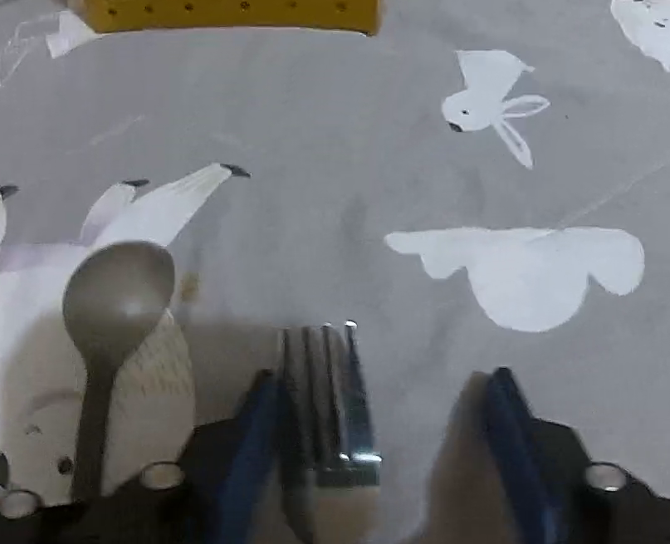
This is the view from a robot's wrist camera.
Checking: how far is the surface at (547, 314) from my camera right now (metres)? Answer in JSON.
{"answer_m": 0.135}

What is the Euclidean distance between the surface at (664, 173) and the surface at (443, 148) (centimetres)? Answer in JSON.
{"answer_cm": 8.6}

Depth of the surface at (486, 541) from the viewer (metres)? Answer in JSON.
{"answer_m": 0.105}

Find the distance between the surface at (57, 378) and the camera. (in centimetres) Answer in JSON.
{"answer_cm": 13.0}

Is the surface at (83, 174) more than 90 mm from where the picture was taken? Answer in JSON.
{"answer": true}

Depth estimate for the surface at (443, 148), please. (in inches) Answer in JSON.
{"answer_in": 6.6}

